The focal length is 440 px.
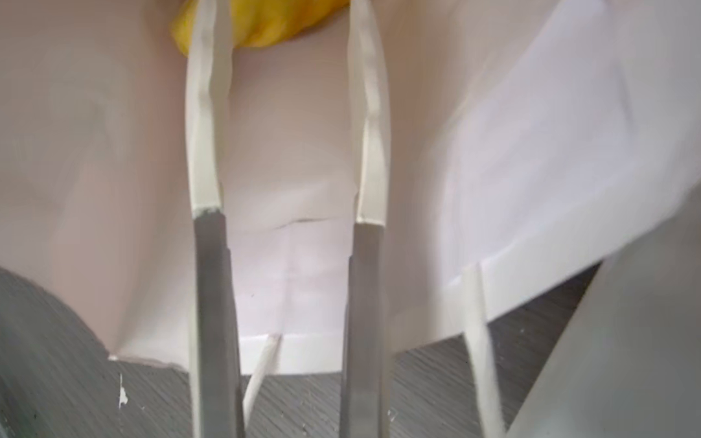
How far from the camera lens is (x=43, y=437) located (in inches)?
11.13

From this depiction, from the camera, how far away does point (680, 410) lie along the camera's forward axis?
146 mm

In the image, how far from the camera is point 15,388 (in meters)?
0.313

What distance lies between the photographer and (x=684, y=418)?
5.70 inches

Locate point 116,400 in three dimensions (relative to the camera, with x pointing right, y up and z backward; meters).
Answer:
(-0.157, -0.112, -0.260)

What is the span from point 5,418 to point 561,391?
400 millimetres

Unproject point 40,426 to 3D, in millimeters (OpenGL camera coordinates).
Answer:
(-236, -147, -286)

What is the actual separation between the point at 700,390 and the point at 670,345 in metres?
0.014

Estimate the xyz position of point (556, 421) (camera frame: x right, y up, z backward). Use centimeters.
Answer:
(7.2, -6.8, -15.7)

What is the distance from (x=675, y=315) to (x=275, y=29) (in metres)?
0.162

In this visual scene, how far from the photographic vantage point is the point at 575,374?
15.9 cm

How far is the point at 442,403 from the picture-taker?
0.176 metres

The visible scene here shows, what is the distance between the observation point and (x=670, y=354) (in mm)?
151

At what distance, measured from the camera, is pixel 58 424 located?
0.278 meters

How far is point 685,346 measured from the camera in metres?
0.150
